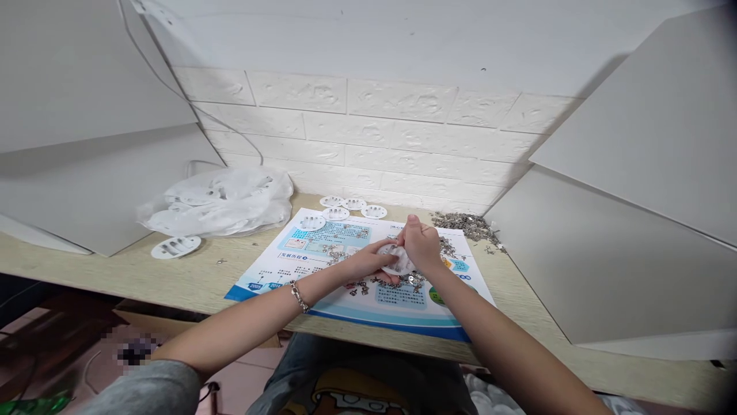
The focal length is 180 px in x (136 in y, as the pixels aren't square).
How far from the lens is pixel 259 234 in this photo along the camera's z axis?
1.341ft

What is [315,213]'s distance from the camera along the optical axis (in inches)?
18.69

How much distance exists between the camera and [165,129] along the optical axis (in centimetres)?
38.8

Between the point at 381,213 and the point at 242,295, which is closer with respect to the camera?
the point at 242,295

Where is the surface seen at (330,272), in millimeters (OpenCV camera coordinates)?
(-46, 122, 267)

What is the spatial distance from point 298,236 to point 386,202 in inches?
11.13

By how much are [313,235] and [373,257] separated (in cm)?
18.8

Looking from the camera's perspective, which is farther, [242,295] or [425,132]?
[425,132]

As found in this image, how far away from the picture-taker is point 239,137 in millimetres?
470

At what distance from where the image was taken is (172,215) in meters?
0.362

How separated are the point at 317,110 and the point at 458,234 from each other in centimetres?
48.5

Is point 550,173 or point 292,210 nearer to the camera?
point 550,173

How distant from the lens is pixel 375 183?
1.675 feet

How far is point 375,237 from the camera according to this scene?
1.394 feet

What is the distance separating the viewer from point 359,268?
27.2cm

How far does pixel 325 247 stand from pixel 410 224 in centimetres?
20.0

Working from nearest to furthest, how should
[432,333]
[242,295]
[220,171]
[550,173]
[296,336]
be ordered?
[432,333]
[242,295]
[550,173]
[296,336]
[220,171]

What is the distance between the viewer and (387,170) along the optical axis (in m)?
0.473

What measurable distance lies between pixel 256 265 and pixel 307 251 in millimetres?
94

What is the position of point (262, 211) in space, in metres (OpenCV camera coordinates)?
(-0.206, 0.008, 0.378)

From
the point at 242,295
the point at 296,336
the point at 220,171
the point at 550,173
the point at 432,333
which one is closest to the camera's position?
the point at 432,333

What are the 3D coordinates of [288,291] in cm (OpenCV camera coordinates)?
(-9.8, 14.7, 24.5)

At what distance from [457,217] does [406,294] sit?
33.7 centimetres
